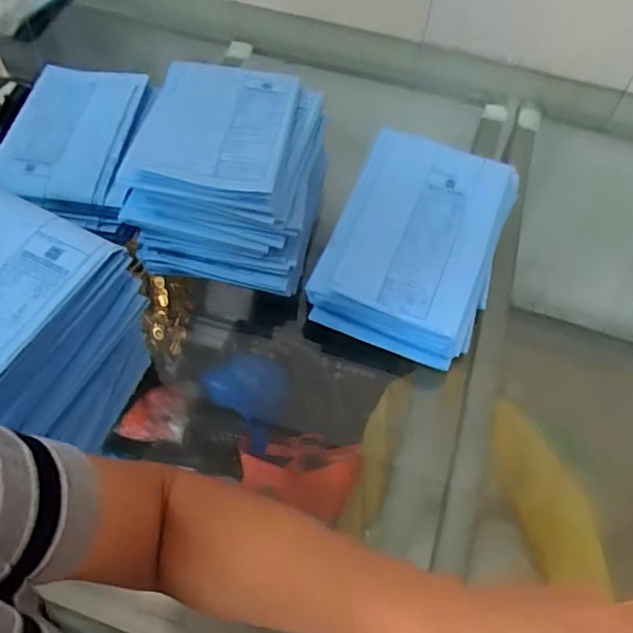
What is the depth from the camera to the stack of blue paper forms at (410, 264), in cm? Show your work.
Opposite edges: (454, 148), (376, 347)
Physical size across the line of sight ≈ 30.2 cm
Size in the image = √((454 - 376)² + (347 - 148)²) = 214 px
Focal length ≈ 550 px
Distance = focal length · physical size / size in the image = 550 · 30.2 / 214 = 77.6 cm
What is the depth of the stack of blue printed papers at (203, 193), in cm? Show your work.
Opposite edges: (241, 68), (202, 278)
Physical size across the line of sight ≈ 32.1 cm
Size in the image = √((241 - 202)² + (278 - 68)²) = 214 px
Distance = focal length · physical size / size in the image = 550 · 32.1 / 214 = 82.5 cm
